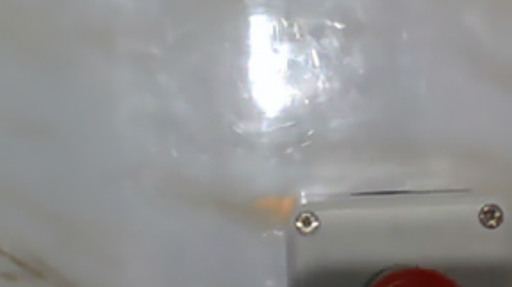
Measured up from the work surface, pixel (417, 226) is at 3 inches.
